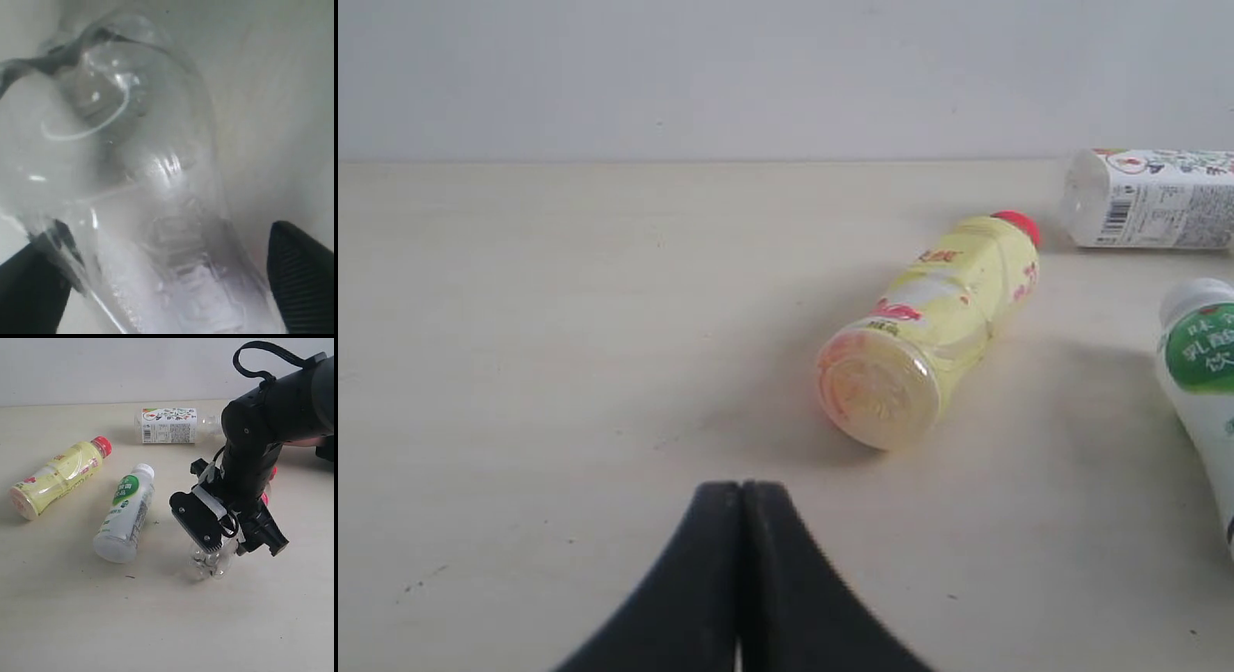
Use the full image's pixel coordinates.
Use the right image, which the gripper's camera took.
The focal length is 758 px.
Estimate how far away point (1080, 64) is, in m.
0.639
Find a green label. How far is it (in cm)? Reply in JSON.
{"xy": [1206, 385], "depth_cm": 33.9}
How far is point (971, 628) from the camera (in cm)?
29.4
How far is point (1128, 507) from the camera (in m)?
0.347
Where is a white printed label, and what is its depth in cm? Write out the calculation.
Position in the image: (1153, 198)
Edges: (1165, 151), (1165, 248)
Size in the image = 248 − 151 = 97 px
Real size ≈ 6.8 cm
Distance from the camera = focal length × real size ÷ size in the image = 758 × 6.8 ÷ 97 = 53.1 cm
